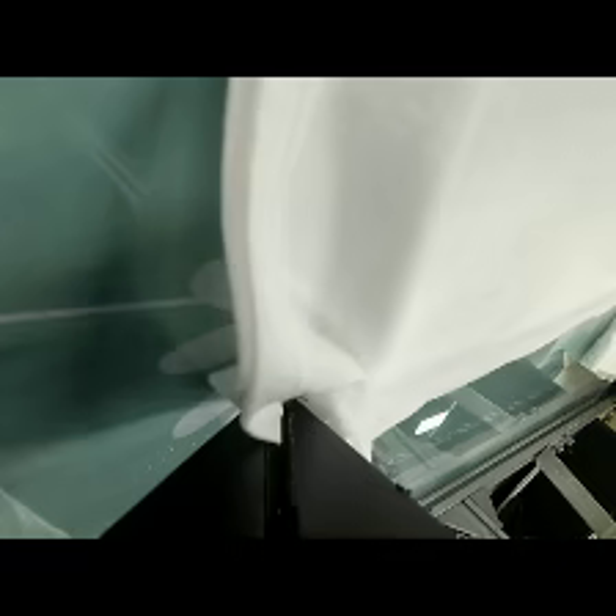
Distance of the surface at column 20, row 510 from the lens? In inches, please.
Looks like 5.7 in.
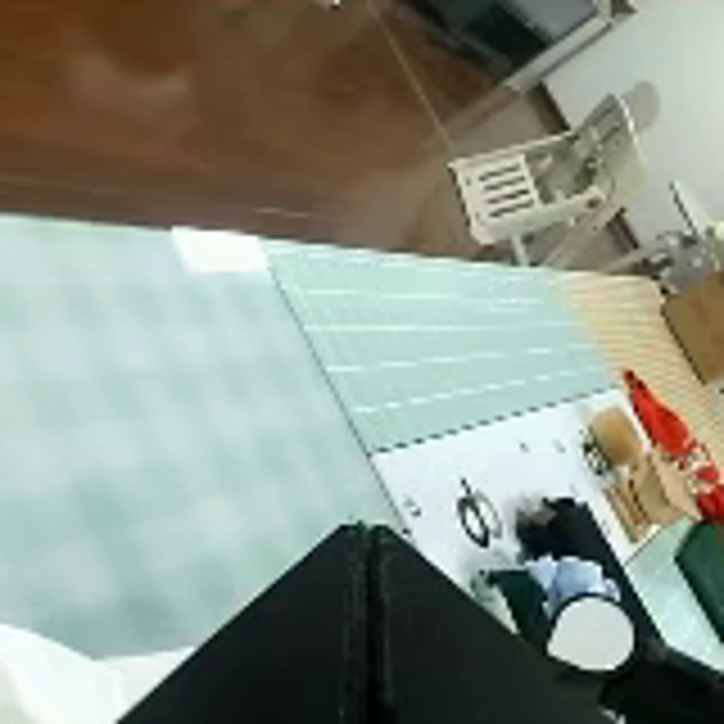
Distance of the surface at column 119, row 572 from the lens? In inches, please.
Looks like 27.9 in.
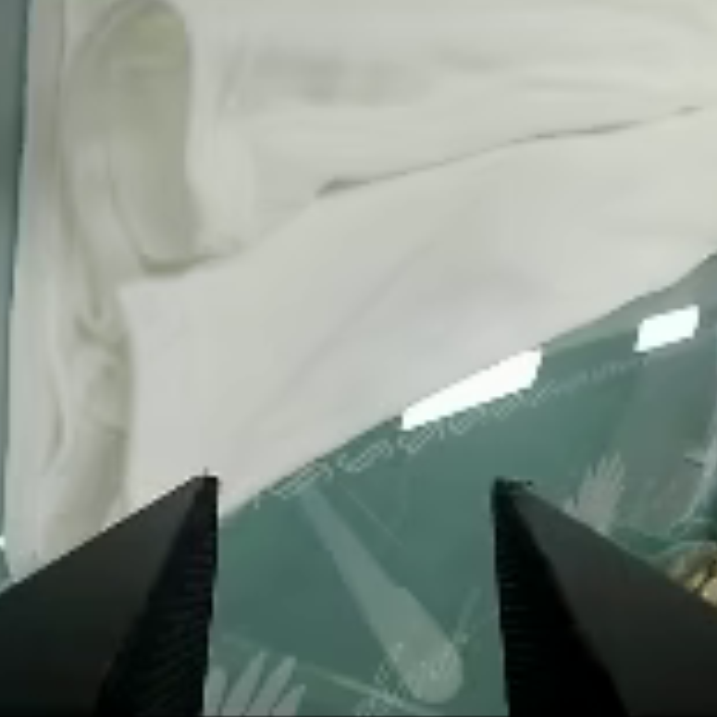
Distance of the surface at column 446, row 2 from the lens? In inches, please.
Looks like 11.6 in.
